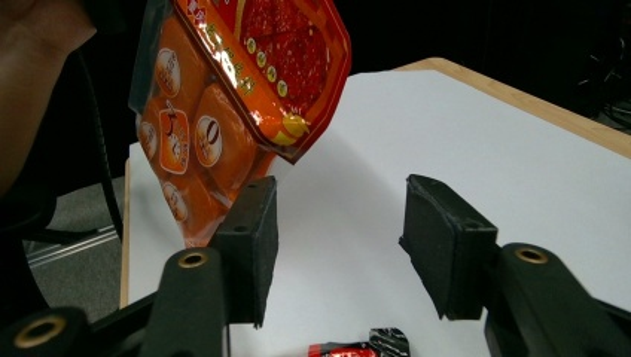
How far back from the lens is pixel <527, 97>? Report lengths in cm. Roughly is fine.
Roughly 49 centimeters from the viewpoint.
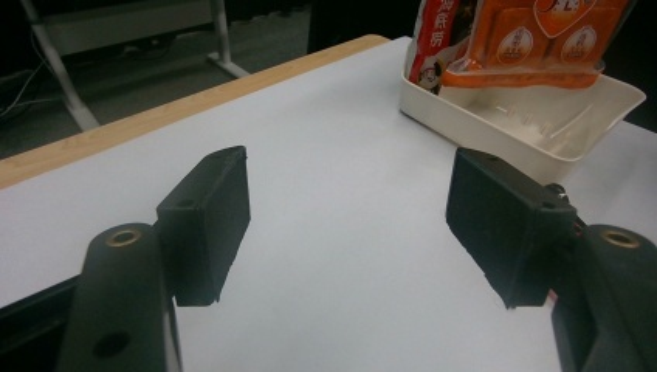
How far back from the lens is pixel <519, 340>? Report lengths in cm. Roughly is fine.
Roughly 25 centimeters from the viewpoint.
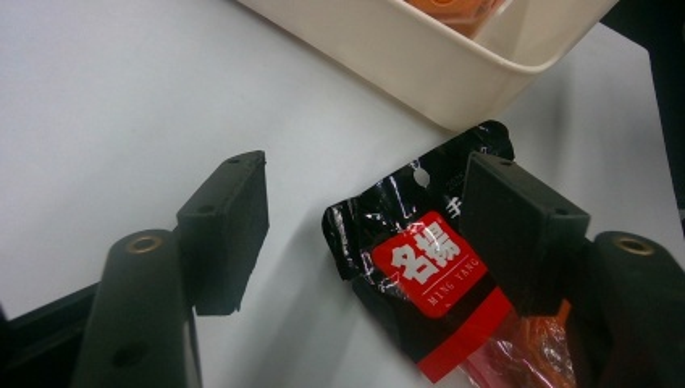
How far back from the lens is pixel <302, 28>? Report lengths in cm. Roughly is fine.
Roughly 18 centimeters from the viewpoint.
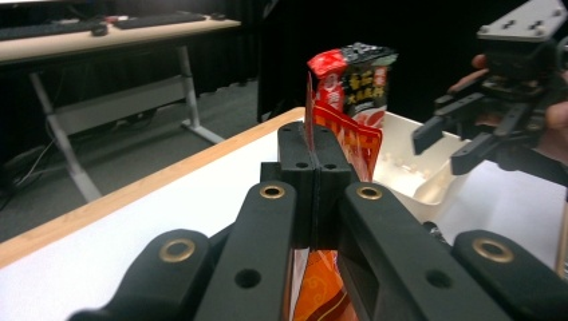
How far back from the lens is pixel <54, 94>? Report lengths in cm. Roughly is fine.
Roughly 164 centimeters from the viewpoint.
